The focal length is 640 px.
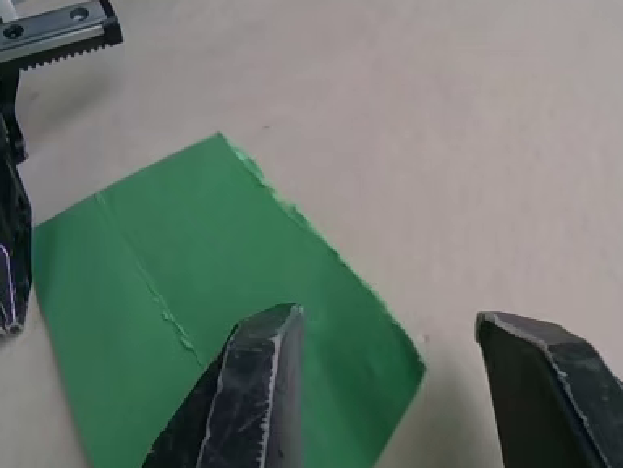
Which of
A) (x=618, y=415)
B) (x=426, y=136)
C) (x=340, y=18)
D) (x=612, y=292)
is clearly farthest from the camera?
(x=340, y=18)

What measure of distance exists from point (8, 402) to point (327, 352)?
81mm

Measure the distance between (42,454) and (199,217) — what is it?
64mm

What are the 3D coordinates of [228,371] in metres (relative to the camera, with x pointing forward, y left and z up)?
(0.076, 0.010, -0.016)

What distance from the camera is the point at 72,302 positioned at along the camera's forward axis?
0.165 metres

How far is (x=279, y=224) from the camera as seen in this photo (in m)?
0.153

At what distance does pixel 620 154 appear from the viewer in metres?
0.142

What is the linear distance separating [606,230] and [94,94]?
17.2 centimetres

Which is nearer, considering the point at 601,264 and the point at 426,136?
the point at 601,264

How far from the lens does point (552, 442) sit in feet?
0.228

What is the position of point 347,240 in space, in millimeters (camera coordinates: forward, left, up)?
(145, -8, -2)

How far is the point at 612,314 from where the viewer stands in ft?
0.395

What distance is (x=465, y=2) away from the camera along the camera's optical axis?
19.2 cm

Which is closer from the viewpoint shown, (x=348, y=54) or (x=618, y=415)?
(x=618, y=415)

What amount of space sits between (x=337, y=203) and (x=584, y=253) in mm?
58

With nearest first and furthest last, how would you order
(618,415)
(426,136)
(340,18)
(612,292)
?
(618,415) → (612,292) → (426,136) → (340,18)

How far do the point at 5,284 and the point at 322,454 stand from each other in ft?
0.315

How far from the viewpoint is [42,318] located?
167 millimetres

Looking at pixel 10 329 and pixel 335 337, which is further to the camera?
pixel 10 329

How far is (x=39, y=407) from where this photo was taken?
0.148 meters

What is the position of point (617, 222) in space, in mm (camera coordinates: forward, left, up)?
(132, -66, 2)

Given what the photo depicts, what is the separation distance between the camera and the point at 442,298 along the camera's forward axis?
0.422 ft

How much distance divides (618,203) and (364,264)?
57mm
